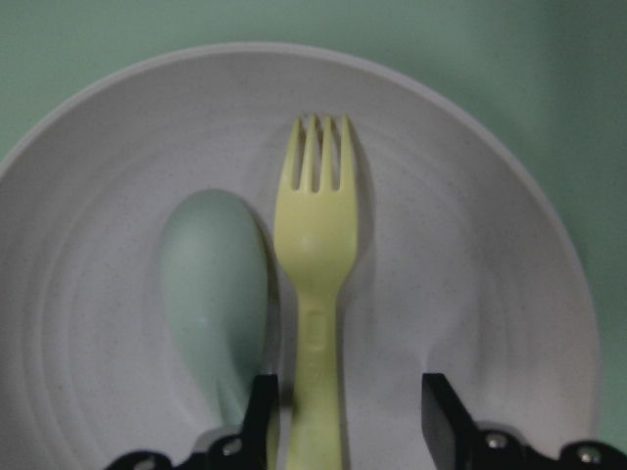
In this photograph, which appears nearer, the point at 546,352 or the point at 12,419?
the point at 546,352

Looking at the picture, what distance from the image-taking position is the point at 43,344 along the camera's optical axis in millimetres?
159

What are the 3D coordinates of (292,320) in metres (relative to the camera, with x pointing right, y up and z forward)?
(-0.008, -0.029, 0.158)

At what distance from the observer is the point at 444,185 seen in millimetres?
141

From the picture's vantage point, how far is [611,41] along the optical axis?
0.143 meters

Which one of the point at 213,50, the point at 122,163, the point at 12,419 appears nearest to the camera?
the point at 213,50

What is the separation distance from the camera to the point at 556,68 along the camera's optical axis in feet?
0.475

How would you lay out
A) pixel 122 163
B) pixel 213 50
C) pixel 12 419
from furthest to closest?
pixel 12 419 → pixel 122 163 → pixel 213 50

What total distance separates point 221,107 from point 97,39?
55 millimetres

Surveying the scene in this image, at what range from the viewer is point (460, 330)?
152 mm

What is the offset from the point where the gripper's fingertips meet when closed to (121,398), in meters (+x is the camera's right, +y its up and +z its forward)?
(-0.083, -0.002, 0.006)

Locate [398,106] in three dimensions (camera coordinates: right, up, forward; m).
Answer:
(0.024, 0.038, 0.132)

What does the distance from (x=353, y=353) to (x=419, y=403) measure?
0.029 metres

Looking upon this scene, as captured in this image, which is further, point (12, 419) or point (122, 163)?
point (12, 419)

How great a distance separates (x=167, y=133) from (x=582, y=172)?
0.134 metres

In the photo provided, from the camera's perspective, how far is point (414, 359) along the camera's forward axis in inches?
6.15

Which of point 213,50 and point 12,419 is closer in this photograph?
point 213,50

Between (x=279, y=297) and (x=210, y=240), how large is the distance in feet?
0.105

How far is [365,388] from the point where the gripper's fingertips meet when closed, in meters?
0.007

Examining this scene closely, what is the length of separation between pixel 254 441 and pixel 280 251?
0.055 metres

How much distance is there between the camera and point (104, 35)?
153 mm

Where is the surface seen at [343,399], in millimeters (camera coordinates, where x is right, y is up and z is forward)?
(10, -58, 160)

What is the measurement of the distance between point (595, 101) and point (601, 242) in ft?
0.150

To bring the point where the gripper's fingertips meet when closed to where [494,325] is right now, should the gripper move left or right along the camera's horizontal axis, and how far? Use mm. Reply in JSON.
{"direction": "right", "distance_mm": 46}

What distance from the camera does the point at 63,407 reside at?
0.169 metres

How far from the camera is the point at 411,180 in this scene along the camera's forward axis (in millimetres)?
143
